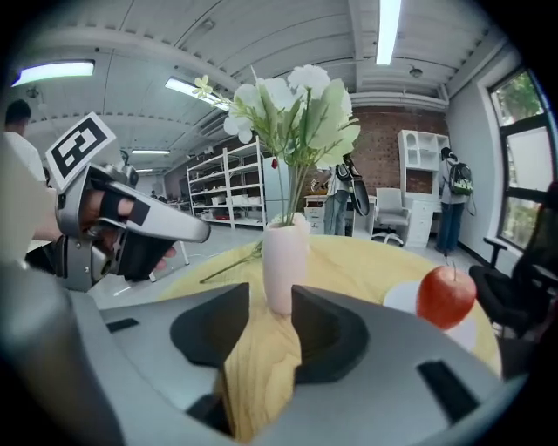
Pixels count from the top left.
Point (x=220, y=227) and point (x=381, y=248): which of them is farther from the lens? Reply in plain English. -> From the camera's viewpoint, the farther of point (x=220, y=227) and point (x=381, y=248) is point (x=220, y=227).
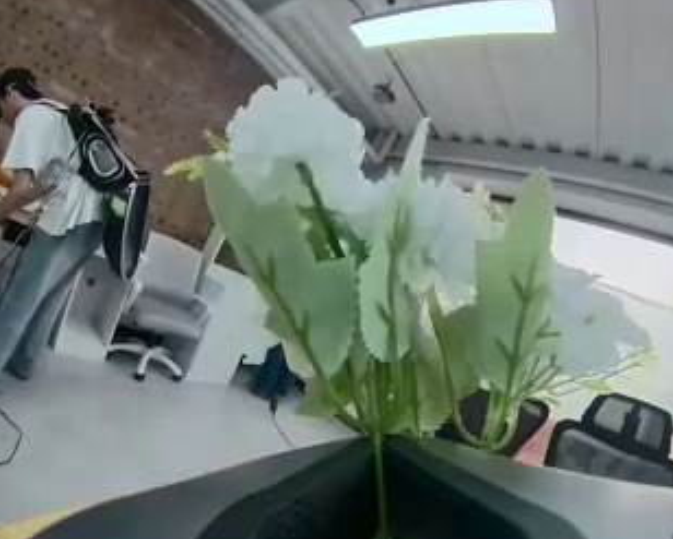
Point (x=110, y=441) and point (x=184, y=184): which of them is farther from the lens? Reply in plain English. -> From the camera's viewpoint, the farther of point (x=110, y=441) and point (x=184, y=184) is point (x=184, y=184).
